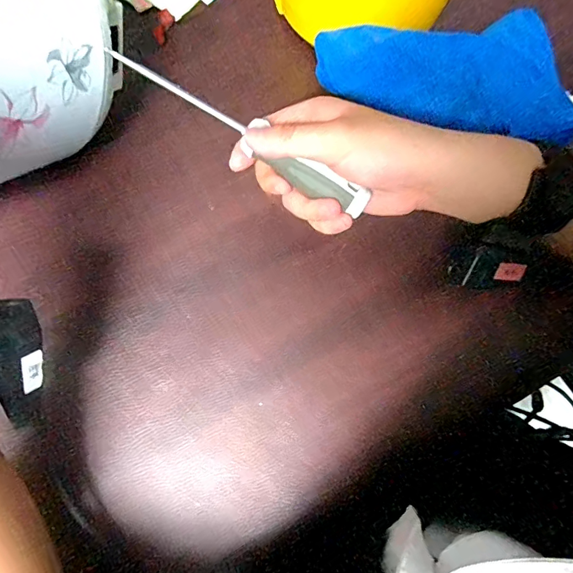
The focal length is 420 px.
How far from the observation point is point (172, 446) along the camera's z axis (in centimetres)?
31.3

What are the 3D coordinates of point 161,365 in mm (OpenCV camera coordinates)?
(-99, 63, 328)

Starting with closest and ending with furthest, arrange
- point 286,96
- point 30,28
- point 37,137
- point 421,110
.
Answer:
point 30,28
point 37,137
point 421,110
point 286,96

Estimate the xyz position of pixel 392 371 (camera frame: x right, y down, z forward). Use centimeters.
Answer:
(8.4, 6.8, 33.5)

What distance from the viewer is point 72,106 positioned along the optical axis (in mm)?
265

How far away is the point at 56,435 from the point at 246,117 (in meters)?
0.301

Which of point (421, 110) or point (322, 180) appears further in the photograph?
point (421, 110)

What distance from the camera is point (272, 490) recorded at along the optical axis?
0.311 metres

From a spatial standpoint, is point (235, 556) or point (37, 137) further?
point (235, 556)

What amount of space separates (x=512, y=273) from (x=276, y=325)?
0.175m

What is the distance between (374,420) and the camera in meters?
0.329

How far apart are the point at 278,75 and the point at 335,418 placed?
0.307 metres

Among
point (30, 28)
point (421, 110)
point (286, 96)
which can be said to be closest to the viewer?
point (30, 28)

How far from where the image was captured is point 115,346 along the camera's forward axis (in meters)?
0.326

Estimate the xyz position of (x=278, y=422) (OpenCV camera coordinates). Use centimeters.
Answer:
(-0.7, 10.6, 32.4)

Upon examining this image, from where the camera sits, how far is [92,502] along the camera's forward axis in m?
0.286

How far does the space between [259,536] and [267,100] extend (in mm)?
362

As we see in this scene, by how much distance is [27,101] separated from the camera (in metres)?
0.236

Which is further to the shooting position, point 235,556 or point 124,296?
point 124,296

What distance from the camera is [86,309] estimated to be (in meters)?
0.330

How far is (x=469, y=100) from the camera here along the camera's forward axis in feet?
1.085

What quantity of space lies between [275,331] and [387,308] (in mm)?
92

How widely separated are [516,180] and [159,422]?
11.63 inches
